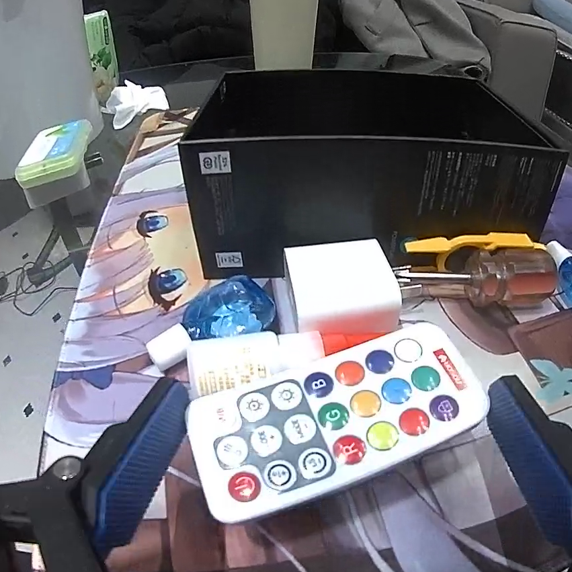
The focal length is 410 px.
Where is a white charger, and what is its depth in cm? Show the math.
Pixel: (343, 284)
Edge pixels: (293, 298), (399, 286)
Span in pixels = sqrt((399 - 293)^2 + (298 - 286)^2) = 107 px
Physical span ≈ 4.2 cm
Distance = focal length * physical span / span in pixels = 410 * 4.2 / 107 = 16.1 cm
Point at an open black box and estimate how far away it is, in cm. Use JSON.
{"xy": [370, 183], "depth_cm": 17.1}
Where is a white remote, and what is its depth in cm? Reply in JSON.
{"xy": [336, 419], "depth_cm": 10.8}
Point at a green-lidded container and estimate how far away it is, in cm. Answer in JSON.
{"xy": [57, 160], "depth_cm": 22.9}
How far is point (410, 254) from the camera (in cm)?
19.6
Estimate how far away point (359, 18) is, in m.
0.814
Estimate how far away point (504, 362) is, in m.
0.167
